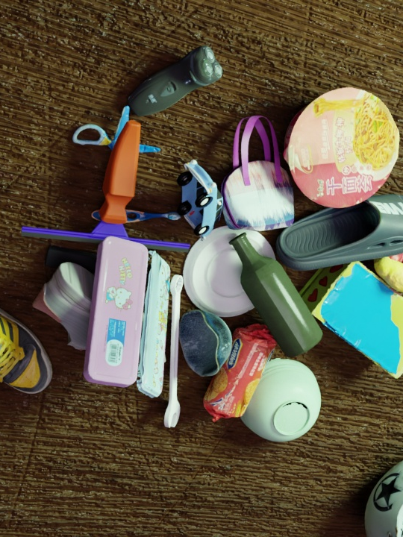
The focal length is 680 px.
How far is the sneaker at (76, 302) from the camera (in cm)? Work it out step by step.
Edges: (68, 344), (165, 261)
Real span parallel to the image plane ≈ 19.2 cm
Apparent span = √((165 − 68)² + (344 − 261)²) = 128 px
Distance from the camera = focal length × real span ÷ apparent span = 680 × 19.2 ÷ 128 = 102.0 cm
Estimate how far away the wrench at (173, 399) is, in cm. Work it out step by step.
Edges: (179, 275), (171, 428)
Real span parallel to the image plane ≈ 24.6 cm
Apparent span = √((179 − 171)² + (428 − 275)²) = 153 px
Distance from the camera = focal length × real span ÷ apparent span = 680 × 24.6 ÷ 153 = 109.3 cm
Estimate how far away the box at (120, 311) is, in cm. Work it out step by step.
Edges: (125, 239), (109, 386)
Real span parallel to the image plane ≈ 21.2 cm
Apparent span = √((125 − 109)² + (386 − 239)²) = 148 px
Distance from the camera = focal length × real span ÷ apparent span = 680 × 21.2 ÷ 148 = 97.4 cm
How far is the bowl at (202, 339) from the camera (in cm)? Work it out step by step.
Edges: (205, 311), (205, 377)
Real span parallel to the image plane ≈ 10.6 cm
Apparent span = 377 − 311 = 66 px
Distance from the camera = focal length × real span ÷ apparent span = 680 × 10.6 ÷ 66 = 109.2 cm
